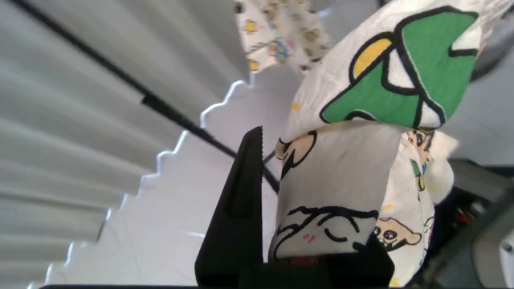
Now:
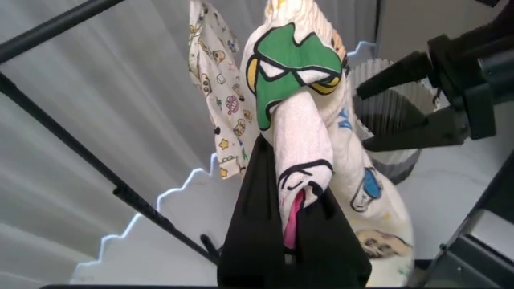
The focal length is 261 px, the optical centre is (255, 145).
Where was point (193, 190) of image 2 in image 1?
[236, 104]
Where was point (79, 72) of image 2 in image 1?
out of view
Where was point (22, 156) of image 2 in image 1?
[65, 79]
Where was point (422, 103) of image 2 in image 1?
out of view
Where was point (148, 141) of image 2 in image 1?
[181, 54]
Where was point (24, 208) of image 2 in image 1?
[82, 129]
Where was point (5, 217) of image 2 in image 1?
[69, 137]
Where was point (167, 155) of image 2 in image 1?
[204, 68]
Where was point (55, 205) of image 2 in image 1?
[108, 125]
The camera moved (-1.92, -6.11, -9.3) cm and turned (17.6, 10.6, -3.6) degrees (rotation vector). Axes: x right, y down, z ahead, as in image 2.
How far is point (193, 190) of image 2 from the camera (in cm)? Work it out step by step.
Match in image 1: (236, 104)
Lens distortion: small
Corrected for the turn = (236, 104) rotated by (-17.6, -10.6, 3.6) degrees = (186, 182)
Shift in y = 182 - 190 = -8 px, too small to triangulate
Depth ~ 153.2 cm
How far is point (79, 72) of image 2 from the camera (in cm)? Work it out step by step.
Match in image 1: out of view, so can't triangulate
Depth ~ 99.2 cm
